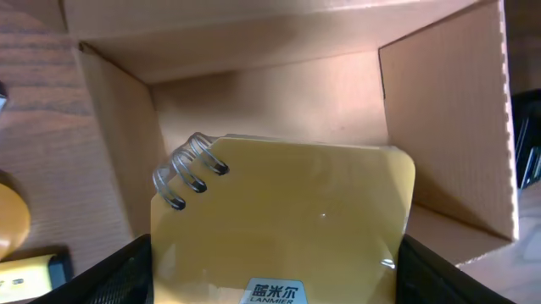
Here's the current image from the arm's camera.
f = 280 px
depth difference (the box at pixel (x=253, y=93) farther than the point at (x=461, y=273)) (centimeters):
14.3
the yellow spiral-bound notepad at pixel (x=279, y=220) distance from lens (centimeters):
8.4
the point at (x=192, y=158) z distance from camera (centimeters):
8.4
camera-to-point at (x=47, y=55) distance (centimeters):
17.6
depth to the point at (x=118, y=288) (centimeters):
6.9
